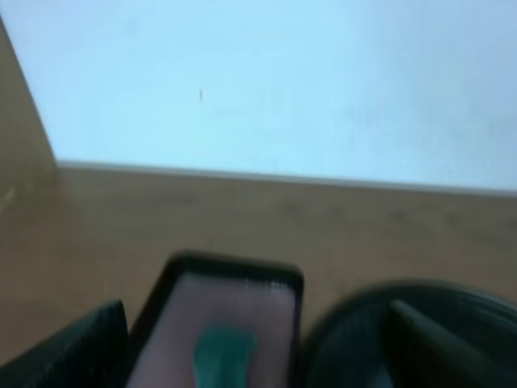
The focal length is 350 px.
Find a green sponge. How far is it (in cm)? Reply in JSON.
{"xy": [226, 344], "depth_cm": 38.8}
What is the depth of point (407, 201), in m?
0.65
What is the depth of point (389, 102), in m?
0.60
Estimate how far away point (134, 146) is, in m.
0.72
